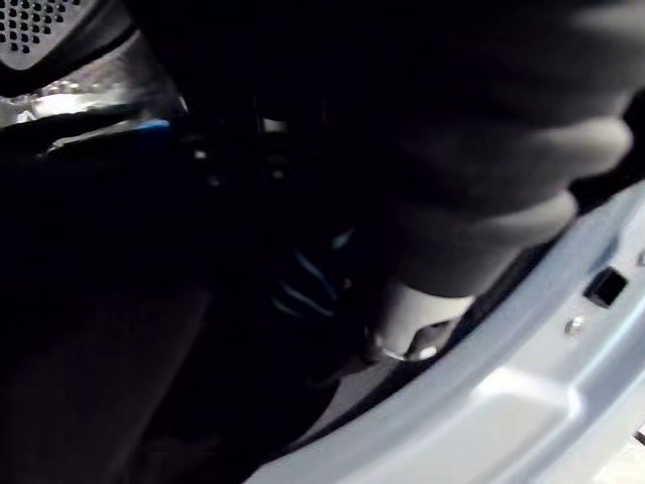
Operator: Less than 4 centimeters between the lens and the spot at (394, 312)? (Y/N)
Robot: N
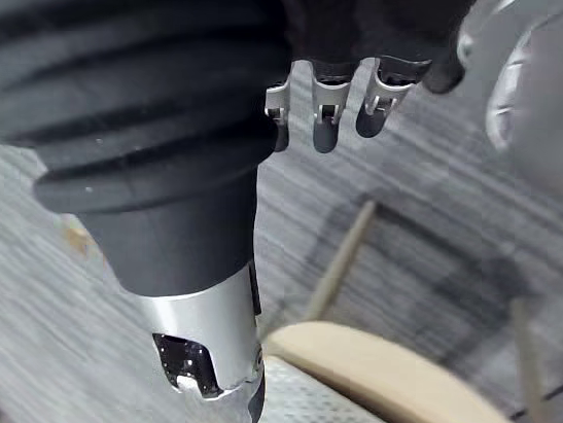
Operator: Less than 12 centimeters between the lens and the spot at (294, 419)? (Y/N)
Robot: N
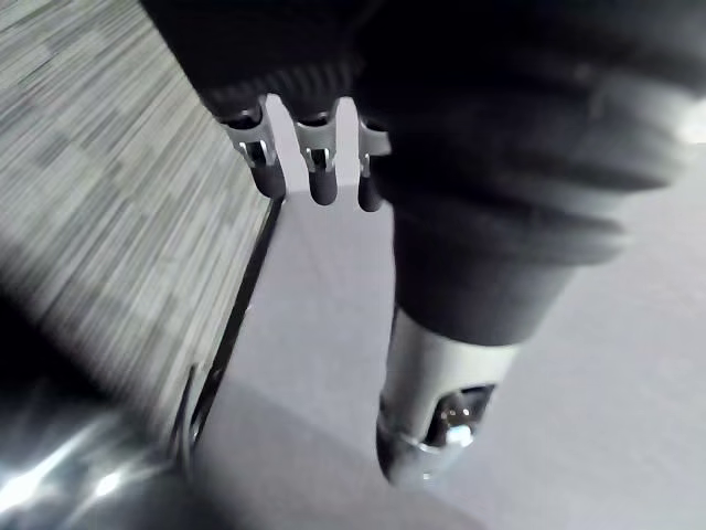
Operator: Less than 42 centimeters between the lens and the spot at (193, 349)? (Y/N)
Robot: N
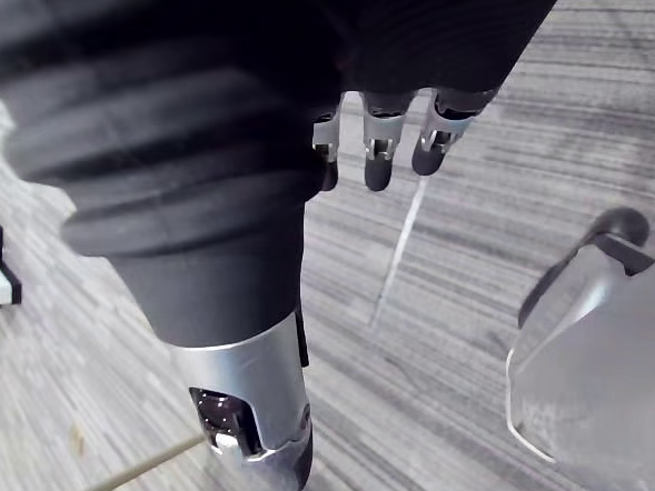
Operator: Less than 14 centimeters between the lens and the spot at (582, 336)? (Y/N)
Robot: N
